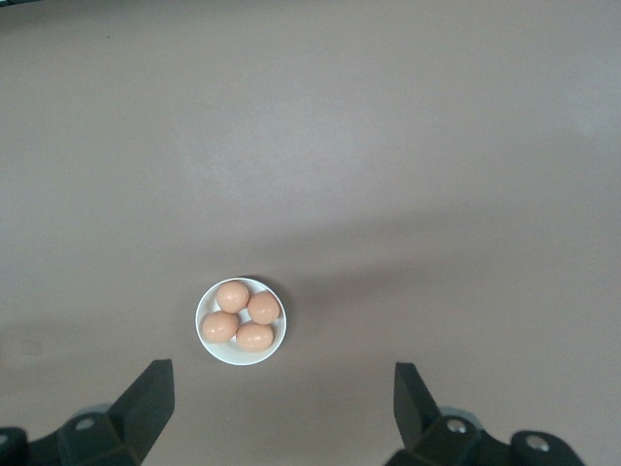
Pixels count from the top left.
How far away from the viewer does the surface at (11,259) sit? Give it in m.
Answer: Depth: 0.527 m.
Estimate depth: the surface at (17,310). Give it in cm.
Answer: Roughly 53.6 cm from the viewpoint.
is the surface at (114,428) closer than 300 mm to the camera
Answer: yep
